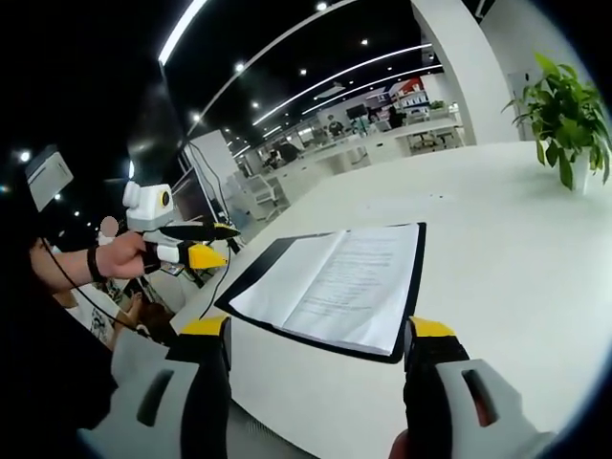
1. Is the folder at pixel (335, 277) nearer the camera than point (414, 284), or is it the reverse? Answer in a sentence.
Looking at the folder at pixel (335, 277) and point (414, 284), what sits nearer the lens is point (414, 284).
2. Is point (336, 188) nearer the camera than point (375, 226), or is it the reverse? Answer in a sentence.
Looking at point (336, 188) and point (375, 226), what sits nearer the lens is point (375, 226).
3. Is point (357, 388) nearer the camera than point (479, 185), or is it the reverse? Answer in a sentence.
Looking at point (357, 388) and point (479, 185), what sits nearer the lens is point (357, 388).
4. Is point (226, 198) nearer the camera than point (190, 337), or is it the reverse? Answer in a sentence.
Looking at point (226, 198) and point (190, 337), what sits nearer the lens is point (190, 337).
